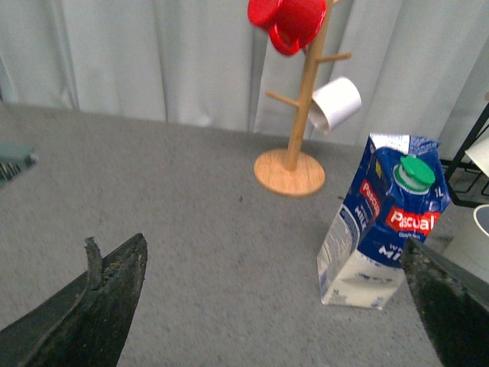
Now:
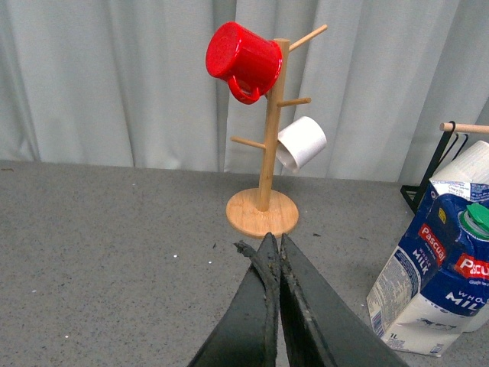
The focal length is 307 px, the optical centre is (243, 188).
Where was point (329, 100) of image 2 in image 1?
[368, 63]
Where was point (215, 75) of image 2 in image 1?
[255, 23]
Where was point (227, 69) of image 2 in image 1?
[268, 18]
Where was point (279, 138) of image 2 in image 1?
[313, 97]
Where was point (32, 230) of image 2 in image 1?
[73, 171]
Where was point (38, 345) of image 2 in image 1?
[80, 268]
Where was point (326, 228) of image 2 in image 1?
hidden
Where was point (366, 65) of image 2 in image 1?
[412, 26]
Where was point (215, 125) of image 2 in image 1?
[248, 83]
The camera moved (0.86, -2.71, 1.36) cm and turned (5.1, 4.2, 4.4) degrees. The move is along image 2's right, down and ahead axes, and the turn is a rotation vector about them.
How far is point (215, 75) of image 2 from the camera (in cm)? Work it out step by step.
In image 1: (255, 23)
Lens distortion: small
Corrected for the turn = (255, 23) rotated by (-5.1, -4.2, -4.4) degrees = (221, 57)
Disparity in y = 57 - 75 = -18 px
Pixels from centre = 57 - 188 = -131 px
Depth = (focal length × move down - pixels from centre × move ahead) / disparity = (307 × (-2.71) - (-131) × 1.36) / (-18) = (-831.97 - (-178.16)) / (-18) = -653.81 / (-18) = 36.3 cm
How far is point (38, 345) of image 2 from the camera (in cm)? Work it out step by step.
In image 1: (80, 268)
Lens distortion: small
Corrected for the turn = (80, 268) rotated by (-5.1, -4.2, -4.4) degrees = (53, 316)
Disparity in y = 316 - 345 = -29 px
Pixels from centre = 316 - 188 = 128 px
Depth = (focal length × move down - pixels from centre × move ahead) / disparity = (307 × (-2.71) - 128 × 1.36) / (-29) = (-831.97 - 174.08) / (-29) = -1006.05 / (-29) = 34.7 cm
